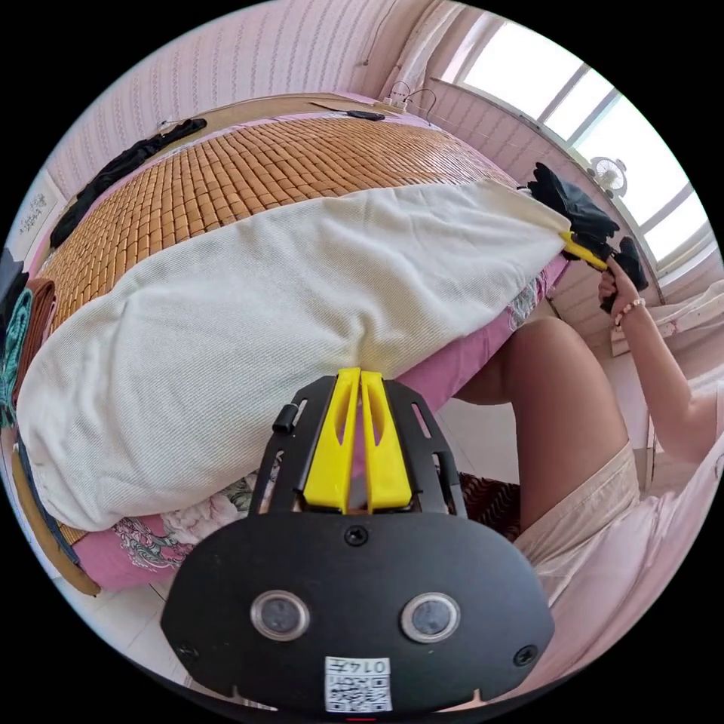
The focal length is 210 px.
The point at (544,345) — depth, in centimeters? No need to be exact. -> 29 centimeters
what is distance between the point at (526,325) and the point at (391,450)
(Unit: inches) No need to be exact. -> 17 inches
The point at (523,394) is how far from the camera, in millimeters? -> 312 millimeters
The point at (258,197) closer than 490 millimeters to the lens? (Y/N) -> Y
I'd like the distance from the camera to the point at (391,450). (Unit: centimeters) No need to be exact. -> 8 centimeters
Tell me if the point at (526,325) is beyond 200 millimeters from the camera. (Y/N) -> Y
